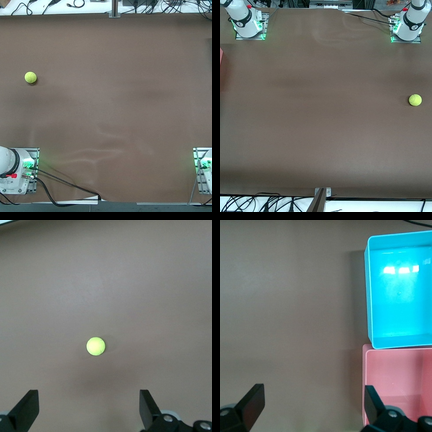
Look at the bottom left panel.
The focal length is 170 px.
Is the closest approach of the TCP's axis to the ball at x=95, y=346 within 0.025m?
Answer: no
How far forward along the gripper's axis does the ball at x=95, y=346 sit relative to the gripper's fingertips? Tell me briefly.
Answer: About 0.429m.
